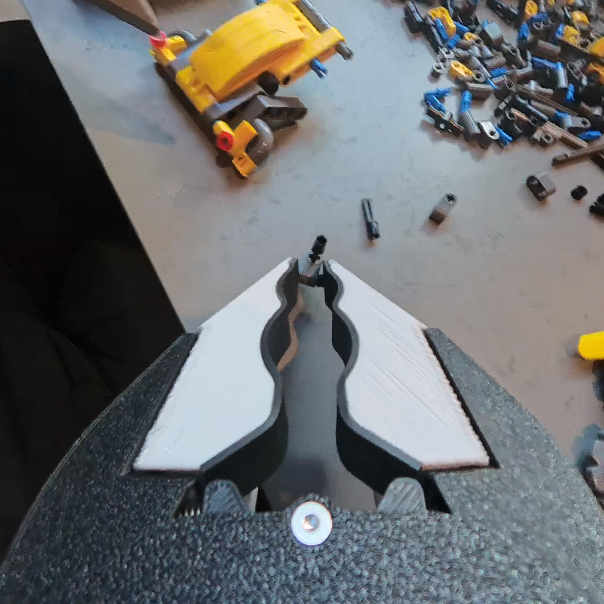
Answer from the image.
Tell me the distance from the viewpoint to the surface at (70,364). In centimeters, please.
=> 23.8
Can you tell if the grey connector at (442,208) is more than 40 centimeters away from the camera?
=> No
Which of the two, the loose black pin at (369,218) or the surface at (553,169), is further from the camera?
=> surface at (553,169)
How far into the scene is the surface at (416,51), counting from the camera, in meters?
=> 0.218
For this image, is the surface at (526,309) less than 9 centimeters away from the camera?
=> No
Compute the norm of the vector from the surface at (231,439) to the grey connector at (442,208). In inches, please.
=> 6.1
